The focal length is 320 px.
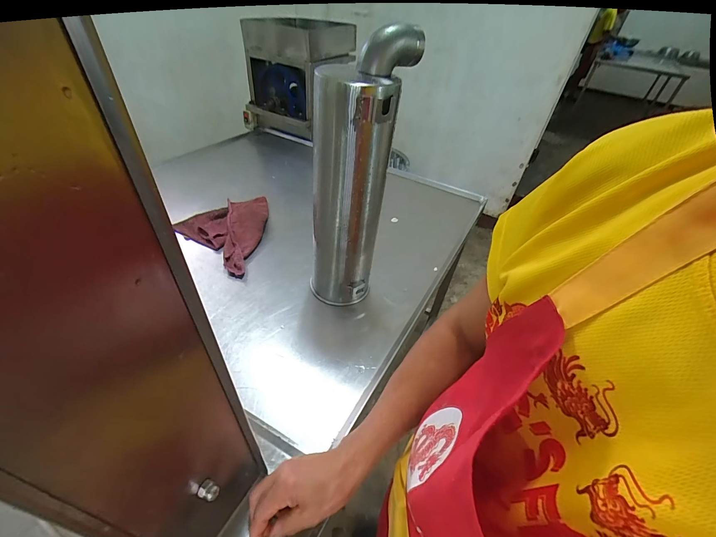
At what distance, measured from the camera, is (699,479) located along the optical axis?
0.121 m

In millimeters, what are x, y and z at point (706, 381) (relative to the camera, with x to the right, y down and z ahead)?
(141, 46, 129)

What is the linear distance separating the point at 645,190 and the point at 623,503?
167 mm

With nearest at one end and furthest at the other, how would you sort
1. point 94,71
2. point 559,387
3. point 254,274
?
point 94,71 → point 559,387 → point 254,274

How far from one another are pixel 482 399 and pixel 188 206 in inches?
53.97

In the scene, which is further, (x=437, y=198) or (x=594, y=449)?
(x=437, y=198)

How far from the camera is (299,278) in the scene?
81.3 centimetres

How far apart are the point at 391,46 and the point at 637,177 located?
44.0cm

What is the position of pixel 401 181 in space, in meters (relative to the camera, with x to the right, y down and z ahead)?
(0.166, -0.335, 1.225)

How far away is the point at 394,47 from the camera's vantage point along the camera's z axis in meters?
0.493

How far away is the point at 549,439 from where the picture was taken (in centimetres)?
20.1

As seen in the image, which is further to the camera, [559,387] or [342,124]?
[342,124]

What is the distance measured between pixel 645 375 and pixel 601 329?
0.093ft

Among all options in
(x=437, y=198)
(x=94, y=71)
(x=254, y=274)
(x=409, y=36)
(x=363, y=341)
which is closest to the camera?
(x=94, y=71)

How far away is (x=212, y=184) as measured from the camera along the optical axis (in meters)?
1.273

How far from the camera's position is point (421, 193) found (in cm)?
120.4

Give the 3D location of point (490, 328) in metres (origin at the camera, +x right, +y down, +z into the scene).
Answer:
(0.116, 0.053, 0.282)

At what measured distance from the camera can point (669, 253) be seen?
152 mm

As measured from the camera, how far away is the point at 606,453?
163mm

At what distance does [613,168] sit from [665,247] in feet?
0.280

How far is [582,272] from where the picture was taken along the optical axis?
184 mm

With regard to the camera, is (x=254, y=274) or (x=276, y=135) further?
(x=276, y=135)

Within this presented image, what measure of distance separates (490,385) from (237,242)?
754 millimetres
